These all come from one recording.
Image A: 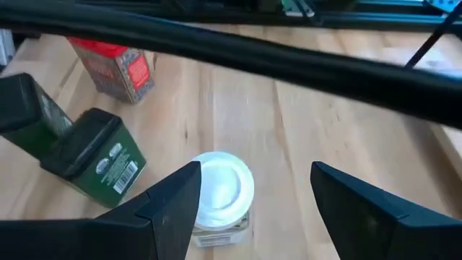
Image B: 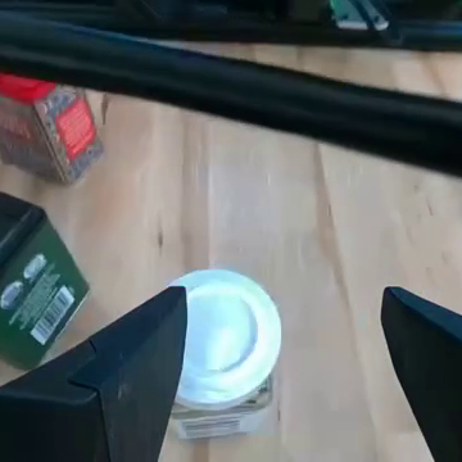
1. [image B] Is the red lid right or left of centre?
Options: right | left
left
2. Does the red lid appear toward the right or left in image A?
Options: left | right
left
